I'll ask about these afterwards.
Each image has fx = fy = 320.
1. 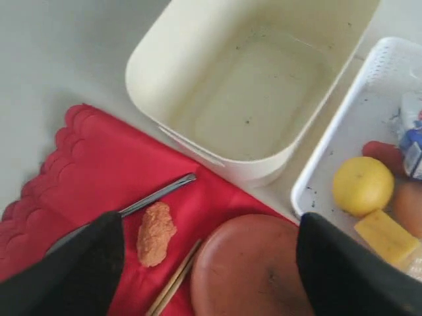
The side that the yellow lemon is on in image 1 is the right.
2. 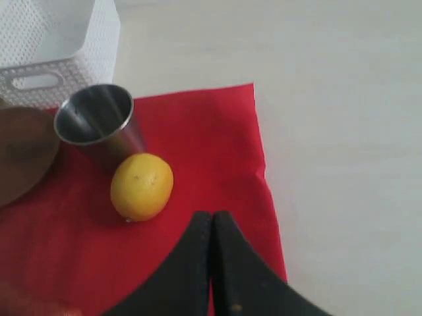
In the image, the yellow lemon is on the left.
